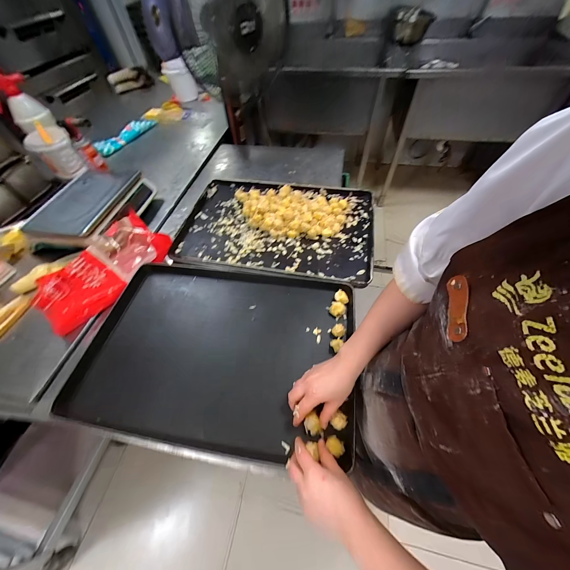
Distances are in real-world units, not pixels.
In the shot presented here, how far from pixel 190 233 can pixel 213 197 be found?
181 mm

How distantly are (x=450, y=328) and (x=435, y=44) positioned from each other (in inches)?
70.29

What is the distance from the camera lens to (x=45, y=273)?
702mm

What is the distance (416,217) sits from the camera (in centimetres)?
190.2

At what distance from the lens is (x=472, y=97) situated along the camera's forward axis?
1.387 m

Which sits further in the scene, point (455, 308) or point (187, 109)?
point (187, 109)

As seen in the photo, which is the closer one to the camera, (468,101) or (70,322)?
(70,322)

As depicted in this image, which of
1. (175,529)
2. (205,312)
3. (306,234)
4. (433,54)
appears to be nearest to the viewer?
(205,312)

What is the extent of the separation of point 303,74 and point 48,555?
2297 millimetres

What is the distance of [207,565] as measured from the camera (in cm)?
109.0

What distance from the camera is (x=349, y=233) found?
0.741 meters

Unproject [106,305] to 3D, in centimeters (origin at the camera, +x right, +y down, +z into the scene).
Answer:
(-47.9, 5.4, 64.4)

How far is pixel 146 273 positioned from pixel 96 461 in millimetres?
1144

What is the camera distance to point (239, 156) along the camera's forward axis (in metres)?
1.105

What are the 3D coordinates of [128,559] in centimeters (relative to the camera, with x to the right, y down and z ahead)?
(-68.8, 120.5, 104.9)

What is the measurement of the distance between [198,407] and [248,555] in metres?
1.130

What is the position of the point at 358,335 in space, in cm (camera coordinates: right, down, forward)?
(12.9, 8.8, 41.9)

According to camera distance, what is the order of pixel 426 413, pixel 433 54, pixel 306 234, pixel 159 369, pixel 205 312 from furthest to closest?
1. pixel 433 54
2. pixel 306 234
3. pixel 205 312
4. pixel 159 369
5. pixel 426 413

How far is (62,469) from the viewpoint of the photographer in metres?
1.202

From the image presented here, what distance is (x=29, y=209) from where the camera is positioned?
97.4cm

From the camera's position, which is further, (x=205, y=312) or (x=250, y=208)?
(x=250, y=208)

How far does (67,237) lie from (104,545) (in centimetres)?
132.7

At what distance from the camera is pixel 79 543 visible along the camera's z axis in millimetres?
1001
